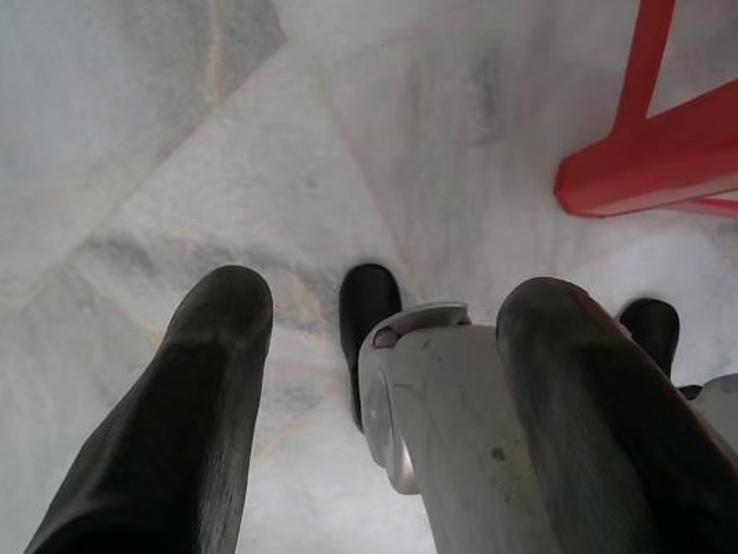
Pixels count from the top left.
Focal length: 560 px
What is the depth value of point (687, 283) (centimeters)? About 65.4 cm from the camera.
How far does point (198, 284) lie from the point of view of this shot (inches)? It's 3.9 in away.
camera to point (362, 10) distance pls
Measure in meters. Looks like 0.613 m.
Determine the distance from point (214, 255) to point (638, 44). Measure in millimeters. They're about 478 mm apart.
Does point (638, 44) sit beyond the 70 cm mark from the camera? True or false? false
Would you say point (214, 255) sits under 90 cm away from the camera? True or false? true
